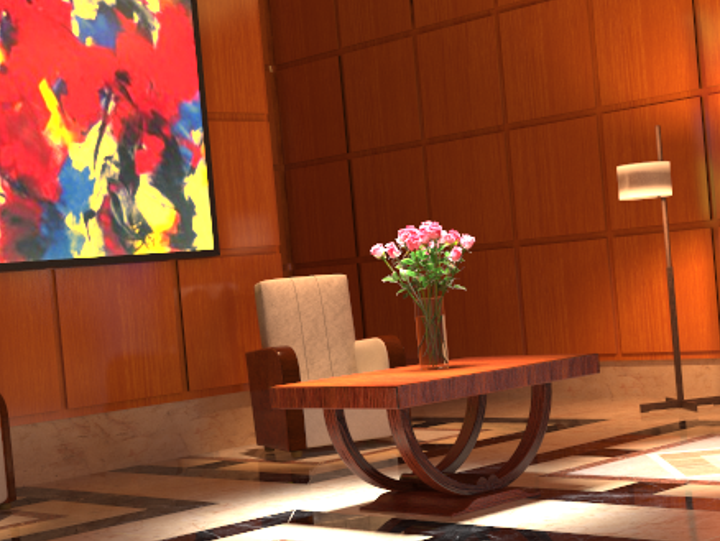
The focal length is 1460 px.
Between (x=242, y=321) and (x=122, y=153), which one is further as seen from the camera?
(x=242, y=321)

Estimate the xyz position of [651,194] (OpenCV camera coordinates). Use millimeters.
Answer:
(1643, -425, 8201)

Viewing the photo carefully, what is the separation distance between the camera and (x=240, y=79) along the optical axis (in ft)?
28.6

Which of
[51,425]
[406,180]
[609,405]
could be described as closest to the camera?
[51,425]

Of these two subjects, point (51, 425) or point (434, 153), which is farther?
point (434, 153)

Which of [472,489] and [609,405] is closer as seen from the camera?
[472,489]

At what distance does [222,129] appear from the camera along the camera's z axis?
28.2ft

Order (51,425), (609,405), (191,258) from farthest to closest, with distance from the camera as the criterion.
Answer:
(609,405)
(191,258)
(51,425)

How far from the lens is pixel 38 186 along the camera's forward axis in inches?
303

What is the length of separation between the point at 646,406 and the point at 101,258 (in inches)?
127

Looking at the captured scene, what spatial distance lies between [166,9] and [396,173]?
117 inches

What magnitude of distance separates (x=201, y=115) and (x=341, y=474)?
2.52 metres

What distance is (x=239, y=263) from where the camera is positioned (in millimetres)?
8626

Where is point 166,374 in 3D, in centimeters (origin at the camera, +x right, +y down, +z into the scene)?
(-109, 59, 823)

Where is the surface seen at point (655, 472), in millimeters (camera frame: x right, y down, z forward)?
(1245, 853, 6109)

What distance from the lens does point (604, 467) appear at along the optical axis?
21.0 feet

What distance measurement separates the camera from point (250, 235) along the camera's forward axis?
870 centimetres

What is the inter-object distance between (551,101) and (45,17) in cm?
353

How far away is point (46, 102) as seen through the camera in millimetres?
7749

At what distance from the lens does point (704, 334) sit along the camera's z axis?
8.95 meters

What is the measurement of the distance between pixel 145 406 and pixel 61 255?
101cm

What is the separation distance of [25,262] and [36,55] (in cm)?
110

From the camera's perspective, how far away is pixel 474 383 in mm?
5451
